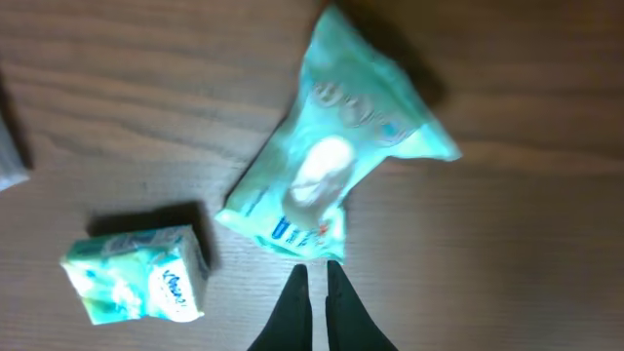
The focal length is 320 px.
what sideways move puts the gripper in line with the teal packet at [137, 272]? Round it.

left: 9 cm

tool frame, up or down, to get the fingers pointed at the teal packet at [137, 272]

down

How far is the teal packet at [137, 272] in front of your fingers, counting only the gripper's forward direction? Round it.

roughly 6 cm

